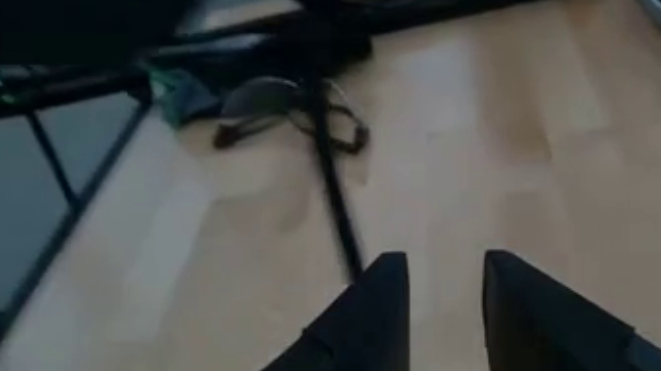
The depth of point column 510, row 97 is 19 inches.
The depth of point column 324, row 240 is 17 inches.
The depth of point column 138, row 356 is 16 inches.
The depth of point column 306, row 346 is 3 inches.
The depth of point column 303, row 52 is 23 inches.
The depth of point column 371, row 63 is 24 inches.
